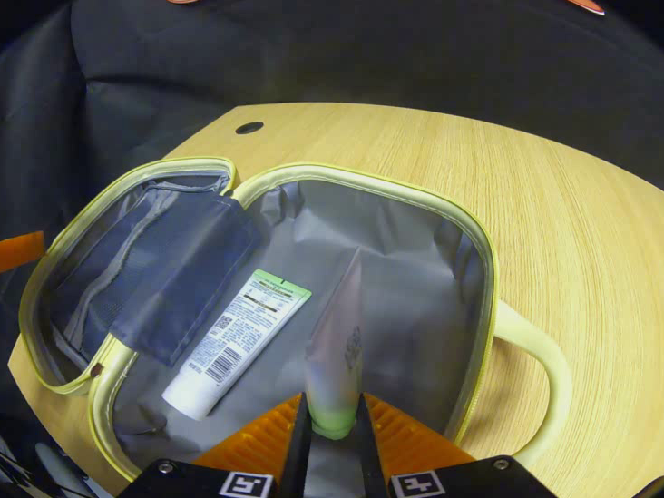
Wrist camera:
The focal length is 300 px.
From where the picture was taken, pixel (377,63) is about 38.9 cm away.
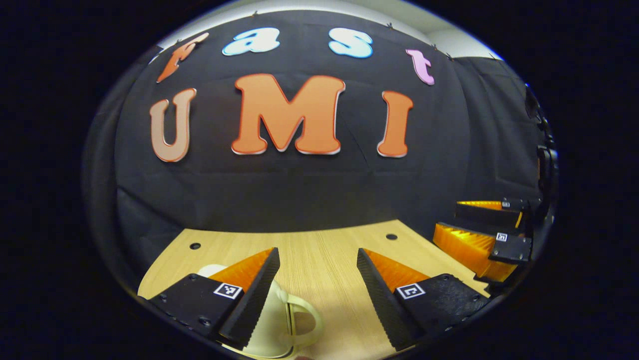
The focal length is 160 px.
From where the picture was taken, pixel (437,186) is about 76.5 cm away.
